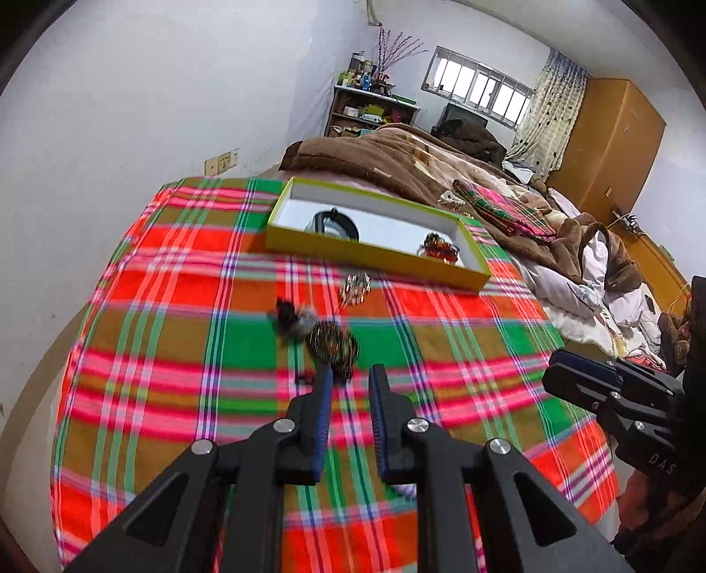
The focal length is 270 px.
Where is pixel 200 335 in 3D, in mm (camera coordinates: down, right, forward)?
(25, -119, 194)

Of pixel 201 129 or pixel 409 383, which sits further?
pixel 201 129

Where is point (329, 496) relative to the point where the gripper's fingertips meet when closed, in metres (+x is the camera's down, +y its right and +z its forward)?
(0.085, -0.012, 0.008)

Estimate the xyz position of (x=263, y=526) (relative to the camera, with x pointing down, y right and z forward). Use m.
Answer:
(0.050, -0.019, 0.043)

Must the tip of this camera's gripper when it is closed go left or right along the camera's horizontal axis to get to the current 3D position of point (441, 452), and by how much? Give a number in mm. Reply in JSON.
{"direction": "right", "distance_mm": 27}

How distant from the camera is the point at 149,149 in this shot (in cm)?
60.8

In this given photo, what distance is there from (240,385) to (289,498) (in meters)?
0.087

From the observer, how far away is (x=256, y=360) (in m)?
0.196

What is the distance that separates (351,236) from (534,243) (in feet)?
2.158

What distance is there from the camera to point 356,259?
295 millimetres

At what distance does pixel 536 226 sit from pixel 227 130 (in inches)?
52.61

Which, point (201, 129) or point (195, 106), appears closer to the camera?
point (195, 106)

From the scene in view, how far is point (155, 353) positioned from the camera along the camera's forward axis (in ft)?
0.557

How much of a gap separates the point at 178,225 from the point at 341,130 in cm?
225.1

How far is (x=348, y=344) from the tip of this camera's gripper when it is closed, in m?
0.089

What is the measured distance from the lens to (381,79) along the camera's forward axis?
1.859 m

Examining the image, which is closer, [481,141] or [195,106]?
[195,106]

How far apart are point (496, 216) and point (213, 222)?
2.341 feet

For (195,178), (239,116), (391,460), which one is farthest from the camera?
(239,116)

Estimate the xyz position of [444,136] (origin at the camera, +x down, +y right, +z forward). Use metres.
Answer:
(-1.478, 0.848, 1.960)

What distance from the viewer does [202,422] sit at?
150 millimetres

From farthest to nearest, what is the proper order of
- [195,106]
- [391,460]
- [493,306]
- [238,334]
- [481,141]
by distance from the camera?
1. [481,141]
2. [195,106]
3. [493,306]
4. [238,334]
5. [391,460]

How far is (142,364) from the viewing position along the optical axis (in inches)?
6.29

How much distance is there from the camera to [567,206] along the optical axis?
1384mm

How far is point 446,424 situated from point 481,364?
0.287ft

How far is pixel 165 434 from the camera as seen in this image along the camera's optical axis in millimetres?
133

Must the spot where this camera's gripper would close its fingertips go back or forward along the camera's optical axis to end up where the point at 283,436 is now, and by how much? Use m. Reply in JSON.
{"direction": "back", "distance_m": 0.055}
